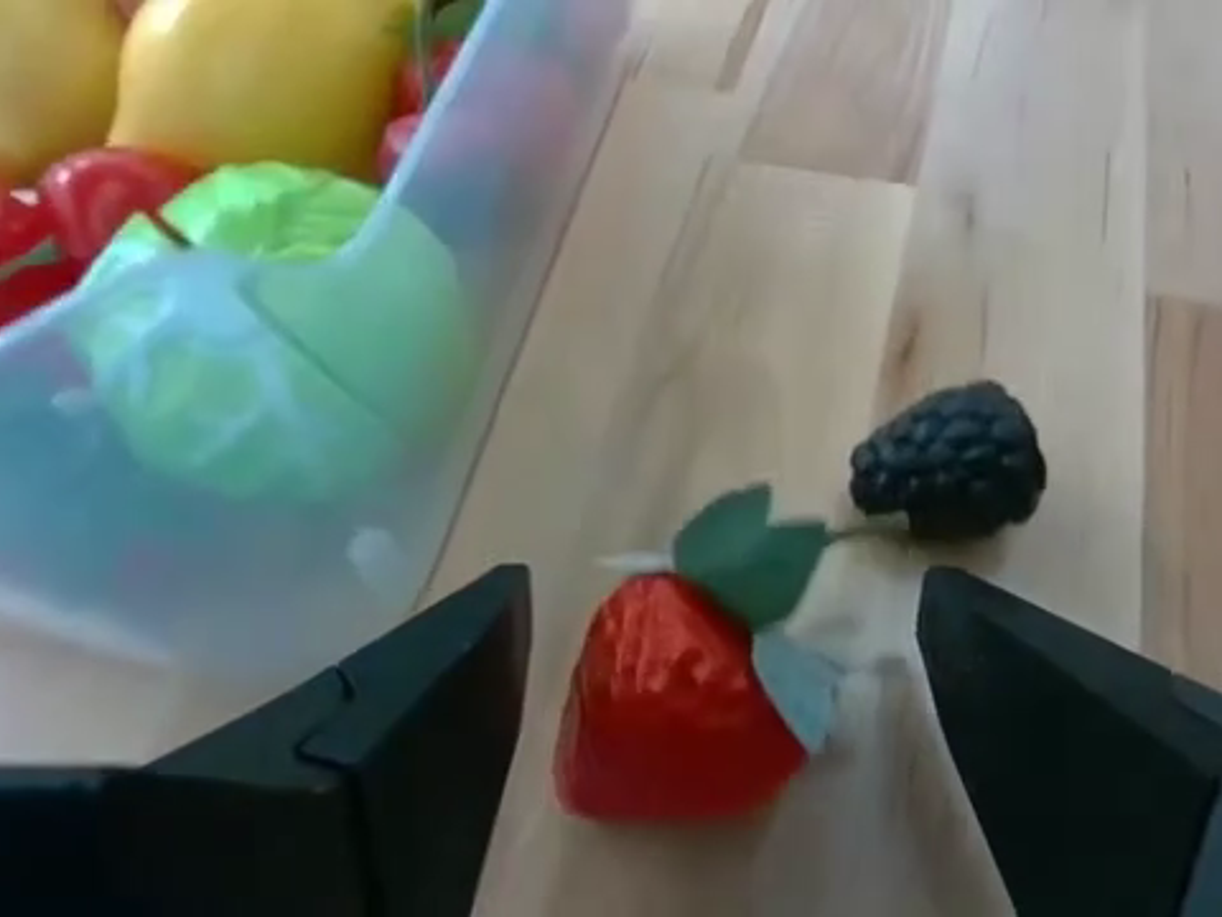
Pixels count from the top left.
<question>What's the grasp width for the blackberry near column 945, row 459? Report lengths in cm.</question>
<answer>That'd be about 2.7 centimetres.</answer>
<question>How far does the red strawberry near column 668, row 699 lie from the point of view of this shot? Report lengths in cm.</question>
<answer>I'd estimate 9.2 centimetres.</answer>
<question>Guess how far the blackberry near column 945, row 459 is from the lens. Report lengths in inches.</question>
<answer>About 4.5 inches from the camera.</answer>
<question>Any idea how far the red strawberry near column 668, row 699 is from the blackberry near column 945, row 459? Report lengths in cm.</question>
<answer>About 5.2 centimetres.</answer>
